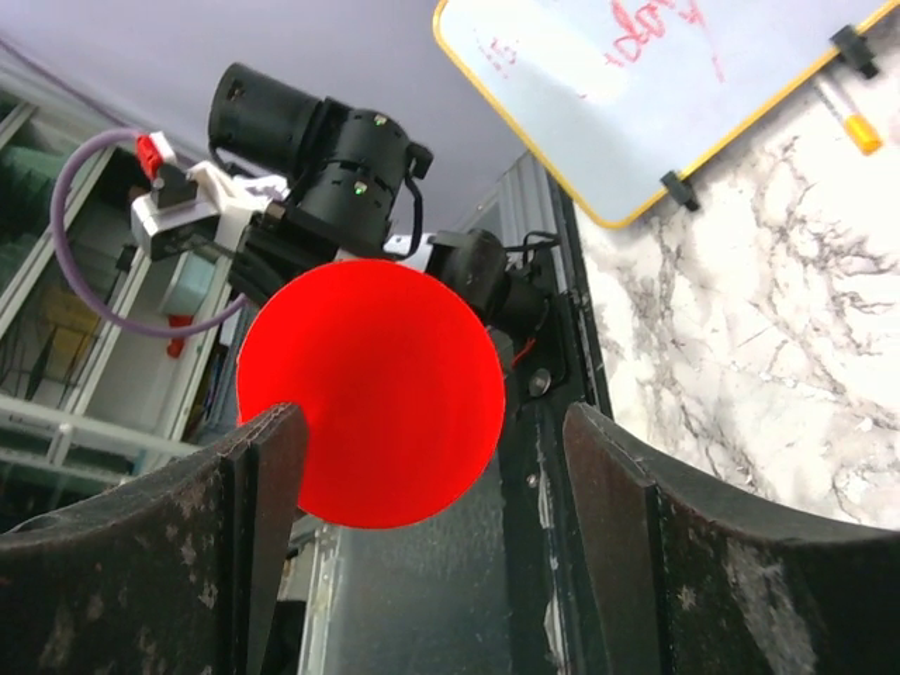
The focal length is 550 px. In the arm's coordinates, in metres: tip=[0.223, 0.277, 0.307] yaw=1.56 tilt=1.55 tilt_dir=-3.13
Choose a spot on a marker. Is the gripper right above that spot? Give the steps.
Marker: at (858, 127)
Going straight down, the gripper lands at: (879, 586)
Error right in the picture ≈ 0.120 m, after correcting for the viewing angle (in raw pixels, the point is left of the landing spot)
Error up in the picture ≈ 0.277 m
Picture right, in the arm's axes = (cos(yaw), sin(yaw)) = (cos(1.56), sin(1.56)) = (0.011, 1.000)
Picture up, in the arm's axes = (-sin(yaw), cos(yaw)) = (-1.000, 0.011)
Move = error right · picture right + error up · picture up = 0.120 · (0.011, 1.000) + 0.277 · (-1.000, 0.011) = (-0.276, 0.123) m
New position = tip + move = (0.223, 0.277) + (-0.276, 0.123) = (-0.053, 0.400) m
Distance to move = √((-0.276)² + 0.123²) = 0.302 m
Lined up (within 0.02 m)? 0.302 ≥ 0.02, so no
